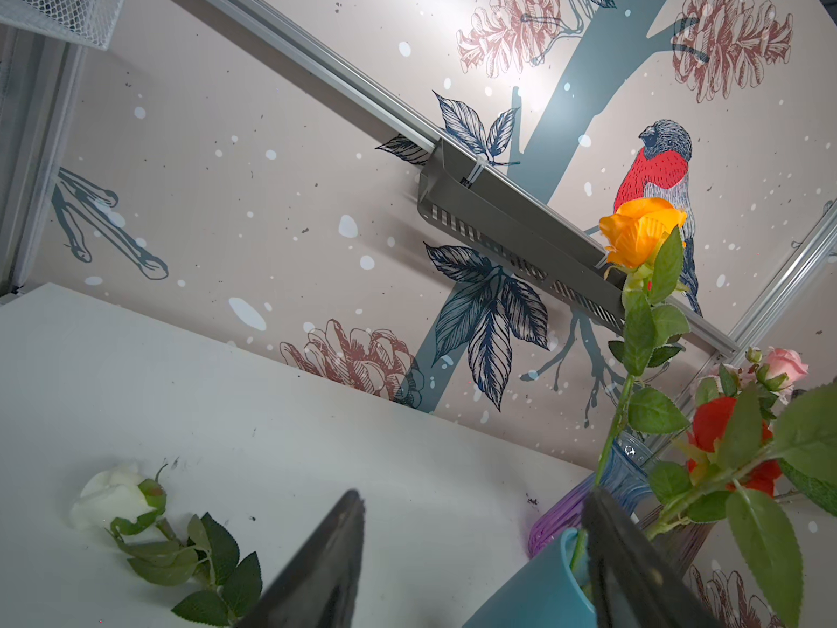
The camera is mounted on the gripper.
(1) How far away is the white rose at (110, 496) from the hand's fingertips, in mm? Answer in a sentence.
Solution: The straight-line distance between the gripper tips and the white rose at (110, 496) is 370 millimetres.
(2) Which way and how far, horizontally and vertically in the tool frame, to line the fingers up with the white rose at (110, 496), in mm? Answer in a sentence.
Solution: The sideways and vertical offset from the gripper's axis to the white rose at (110, 496) is 292 millimetres left and 180 millimetres down.
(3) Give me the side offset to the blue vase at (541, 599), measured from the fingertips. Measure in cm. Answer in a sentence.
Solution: Lining my fingers up with the blue vase at (541, 599) takes a sideways move of 5 centimetres right.
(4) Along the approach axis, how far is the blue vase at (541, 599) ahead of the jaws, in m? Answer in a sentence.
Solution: In the gripper's forward direction, the gap from the tips to the blue vase at (541, 599) measures 0.08 metres.
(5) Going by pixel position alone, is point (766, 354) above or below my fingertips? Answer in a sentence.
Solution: Point (766, 354) appears above the fingertips in the 2D image.
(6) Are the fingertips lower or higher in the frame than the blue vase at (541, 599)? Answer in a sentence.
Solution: In the frame, the fingertips appear higher than the blue vase at (541, 599).
